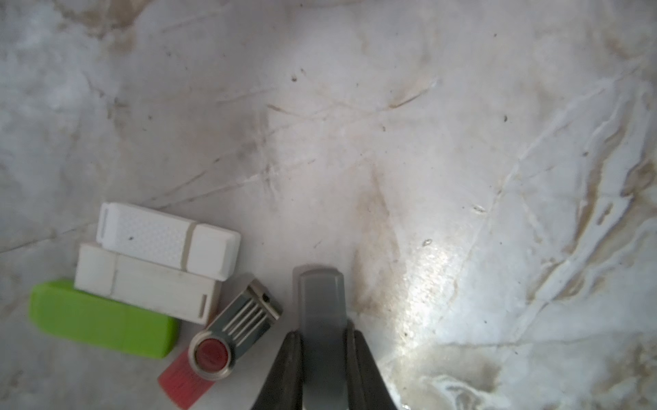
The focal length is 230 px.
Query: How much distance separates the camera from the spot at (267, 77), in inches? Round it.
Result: 3 inches.
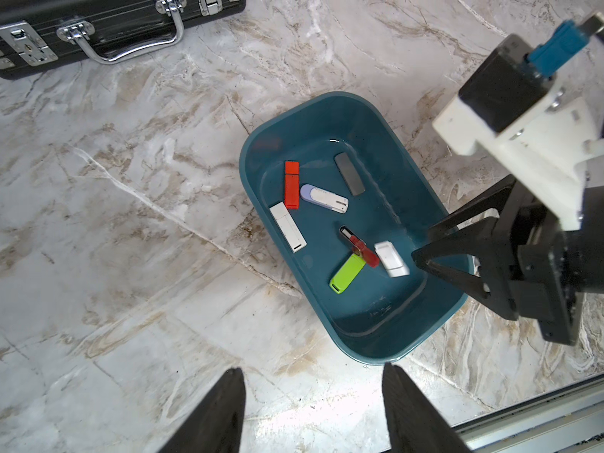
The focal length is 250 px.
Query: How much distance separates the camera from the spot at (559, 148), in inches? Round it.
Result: 5 inches.
